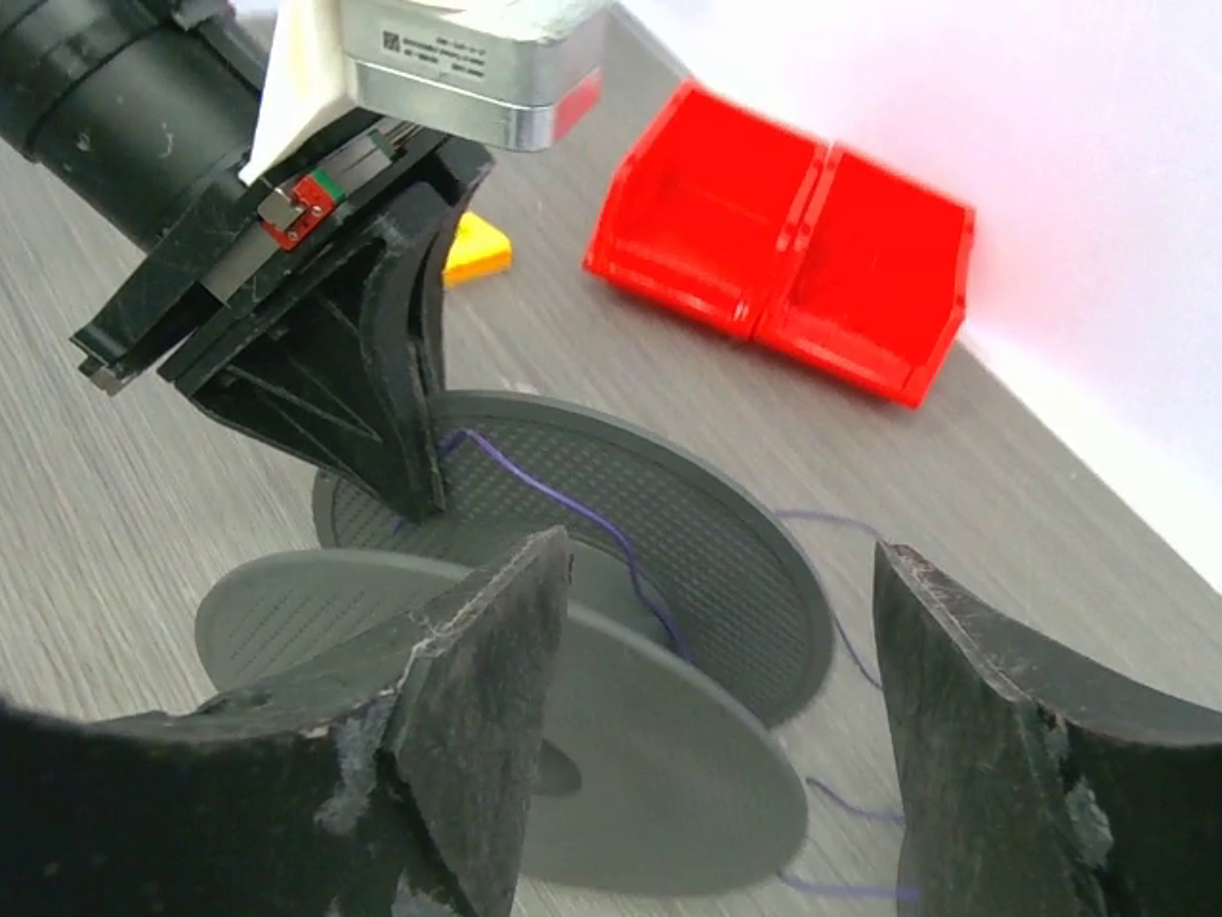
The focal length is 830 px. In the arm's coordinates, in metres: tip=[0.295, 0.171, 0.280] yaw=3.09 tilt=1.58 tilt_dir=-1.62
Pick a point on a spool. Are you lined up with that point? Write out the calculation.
Spool: at (686, 767)
Going straight down, the gripper lands at: (572, 842)
Offset right in the picture ≈ 0.023 m
Offset up in the picture ≈ 0.004 m
Picture right, in the arm's axes = (cos(yaw), sin(yaw)) = (cos(3.09), sin(3.09)) = (-0.999, 0.052)
Picture up, in the arm's axes = (-sin(yaw), cos(yaw)) = (-0.052, -0.999)
Move = offset right * picture right + offset up * picture up = 0.023 * (-0.999, 0.052) + 0.004 * (-0.052, -0.999) = (-0.023, -0.003) m
Target = tip + move = (0.295, 0.171) + (-0.023, -0.003) = (0.272, 0.168) m
Distance to move = sqrt((-0.023)^2 + (-0.003)^2) = 0.023 m
Lined up (within 0.02 m)? 0.023 >= 0.02, so no
